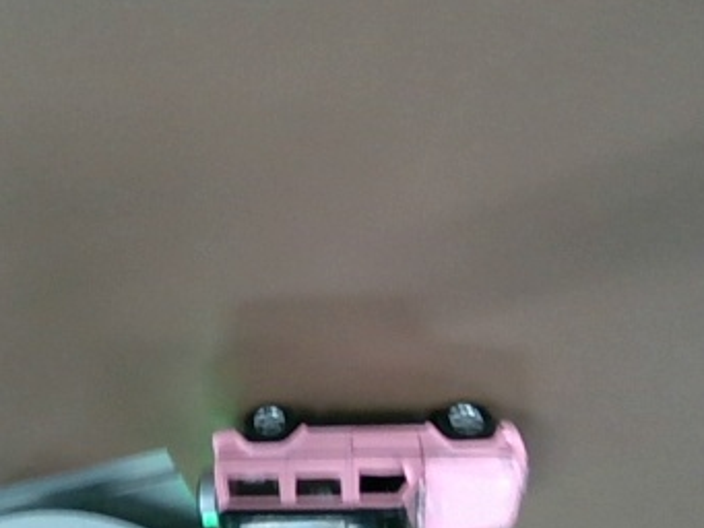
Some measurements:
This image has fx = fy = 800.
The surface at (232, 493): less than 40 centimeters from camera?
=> yep
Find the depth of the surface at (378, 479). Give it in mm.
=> 311 millimeters
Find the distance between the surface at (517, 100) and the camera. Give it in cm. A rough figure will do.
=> 26 centimeters
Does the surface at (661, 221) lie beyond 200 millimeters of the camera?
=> yep
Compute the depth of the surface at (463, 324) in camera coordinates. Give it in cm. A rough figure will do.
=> 31 centimeters
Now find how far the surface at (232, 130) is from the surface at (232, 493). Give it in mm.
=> 141 millimeters
